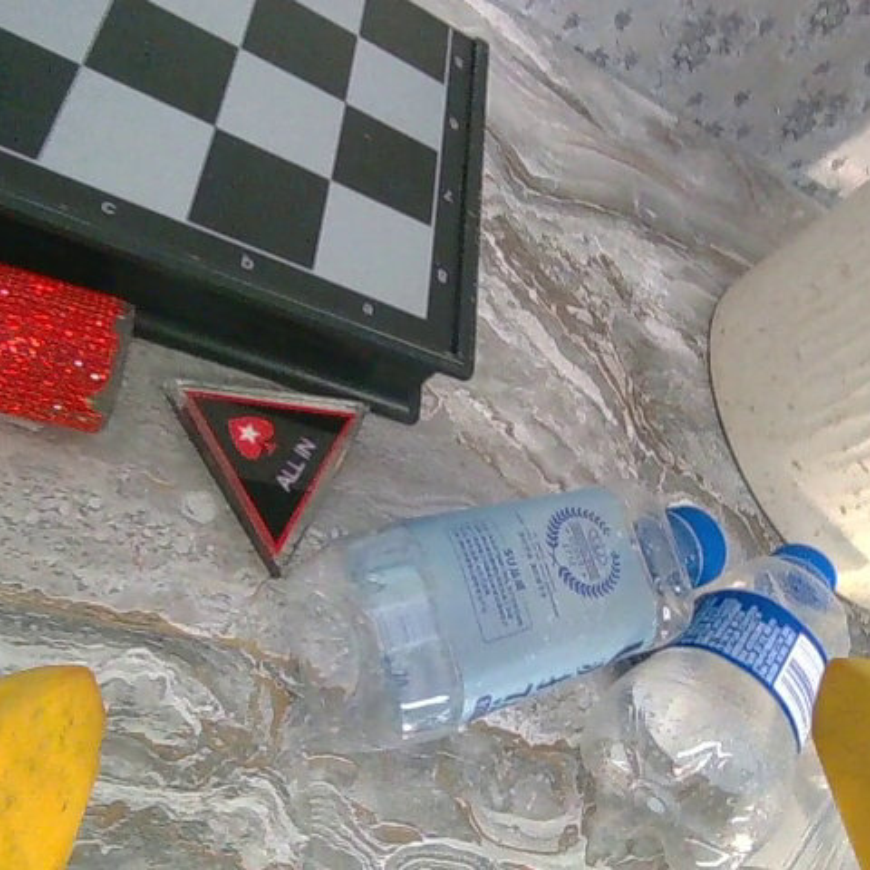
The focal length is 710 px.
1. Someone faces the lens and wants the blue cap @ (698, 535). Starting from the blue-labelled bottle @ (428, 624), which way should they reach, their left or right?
left
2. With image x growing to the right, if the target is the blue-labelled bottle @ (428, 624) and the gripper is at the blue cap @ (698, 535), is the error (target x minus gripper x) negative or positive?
negative
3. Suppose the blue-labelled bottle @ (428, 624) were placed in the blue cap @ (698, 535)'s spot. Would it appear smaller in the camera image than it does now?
yes
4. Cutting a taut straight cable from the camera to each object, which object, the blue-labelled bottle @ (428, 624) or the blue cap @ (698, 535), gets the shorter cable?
the blue-labelled bottle
